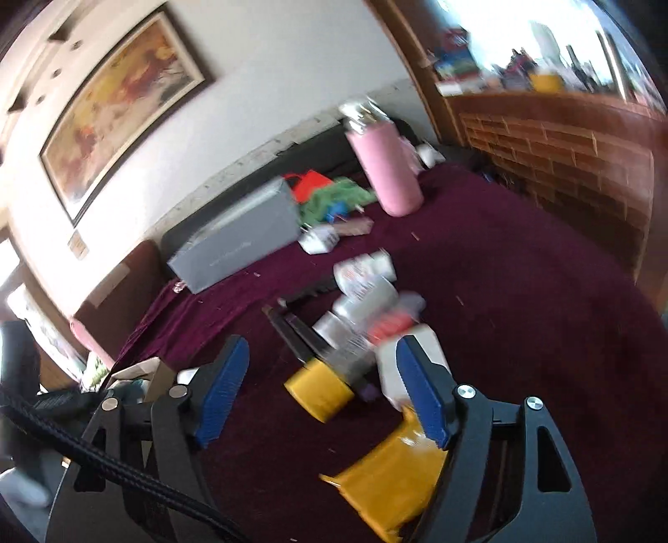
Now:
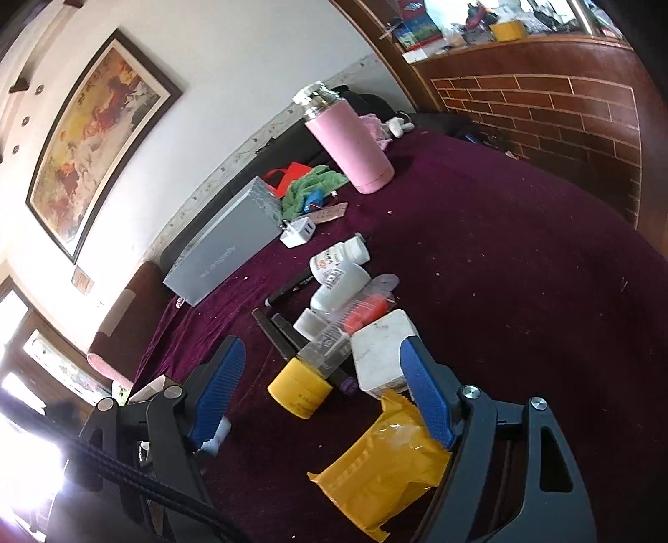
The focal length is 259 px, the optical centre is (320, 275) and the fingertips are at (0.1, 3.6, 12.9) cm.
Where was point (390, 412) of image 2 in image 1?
[411, 421]
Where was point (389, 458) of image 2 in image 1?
[413, 465]
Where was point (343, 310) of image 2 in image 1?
[370, 322]
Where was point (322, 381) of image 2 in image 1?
[345, 387]
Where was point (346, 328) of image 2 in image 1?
[373, 338]
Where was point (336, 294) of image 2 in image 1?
[364, 306]
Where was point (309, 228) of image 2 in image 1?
[333, 239]
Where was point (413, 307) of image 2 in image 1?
[439, 328]
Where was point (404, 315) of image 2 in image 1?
[432, 334]
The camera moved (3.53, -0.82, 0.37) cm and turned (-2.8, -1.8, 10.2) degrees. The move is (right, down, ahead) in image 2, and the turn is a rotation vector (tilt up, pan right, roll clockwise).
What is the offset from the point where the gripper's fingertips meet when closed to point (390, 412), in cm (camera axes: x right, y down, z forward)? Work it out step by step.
In image 1: (411, 421)
Lens distortion: too large to triangulate
Depth ≈ 12.0 cm
Right of the camera ≈ 3.7 cm
Down from the camera ≈ 7.3 cm
Offset = (right, down, depth) − fingertips = (3.7, 7.3, 12.0) − (0.1, 3.6, 12.9) = (3.6, 3.7, -0.9) cm
Between the fingers? no
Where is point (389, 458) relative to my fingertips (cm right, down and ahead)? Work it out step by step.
In image 1: (413, 465)
Lens distortion: too large to triangulate
Depth ≈ 9.9 cm
Right of the camera ≈ 3.4 cm
Down from the camera ≈ 8.9 cm
Offset = (right, down, depth) − fingertips = (3.4, 8.9, 9.9) − (0.1, 3.6, 12.9) = (3.3, 5.3, -3.0) cm
Between the fingers? no
